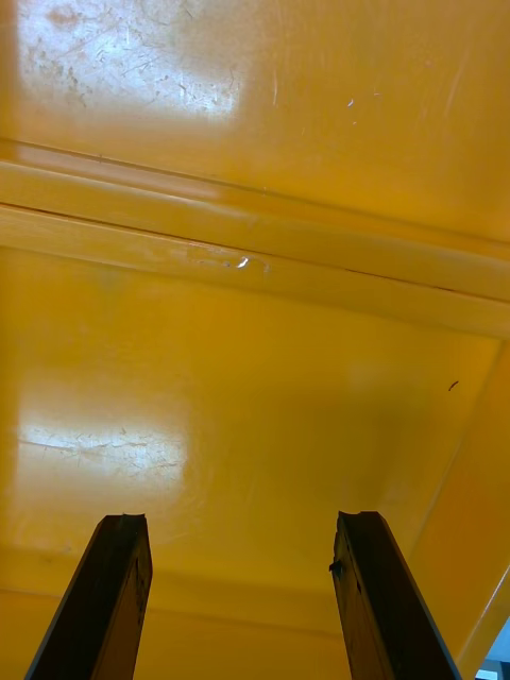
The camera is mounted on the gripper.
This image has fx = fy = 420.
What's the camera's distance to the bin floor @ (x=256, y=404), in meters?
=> 0.249 m or so.
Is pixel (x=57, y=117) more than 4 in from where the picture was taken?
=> Yes.
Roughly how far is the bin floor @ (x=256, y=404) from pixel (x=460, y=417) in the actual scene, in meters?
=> roughly 0.124 m
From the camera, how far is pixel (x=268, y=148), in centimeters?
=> Depth: 20.1 cm.
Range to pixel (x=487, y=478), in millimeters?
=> Its depth is about 231 mm.
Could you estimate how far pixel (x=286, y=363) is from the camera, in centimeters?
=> I'd estimate 24.0 cm.
